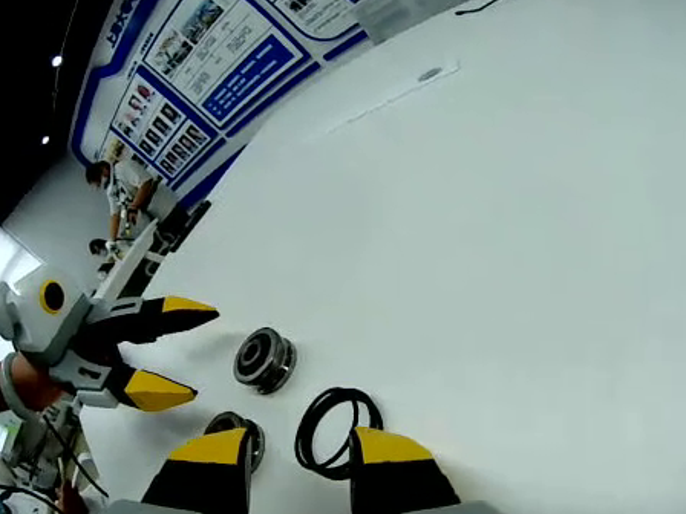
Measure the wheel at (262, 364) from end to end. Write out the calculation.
Real size: about 3.7 cm
Edge pixels: (248, 386), (281, 336)
Size in the image = sqrt((281 - 248)^2 + (386 - 336)^2) = 60 px
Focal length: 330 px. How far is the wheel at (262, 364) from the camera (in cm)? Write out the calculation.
Depth = focal length * real size / size in the image = 330 * 3.7 / 60 = 20.4 cm
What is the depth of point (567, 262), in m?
0.110
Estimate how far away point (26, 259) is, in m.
3.144
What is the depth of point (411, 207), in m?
0.216
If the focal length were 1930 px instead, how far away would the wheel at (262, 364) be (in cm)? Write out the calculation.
Depth = focal length * real size / size in the image = 1930 * 3.7 / 60 = 119.0 cm
